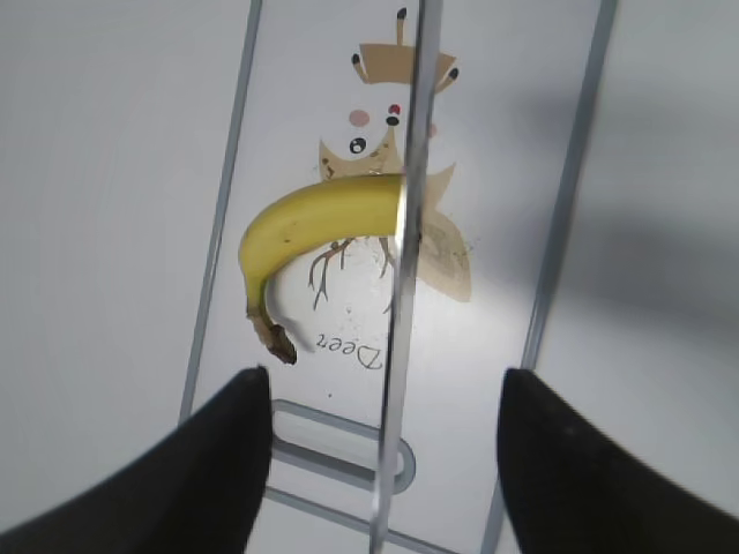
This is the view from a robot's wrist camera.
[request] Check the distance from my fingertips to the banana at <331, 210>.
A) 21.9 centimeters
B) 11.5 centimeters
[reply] A
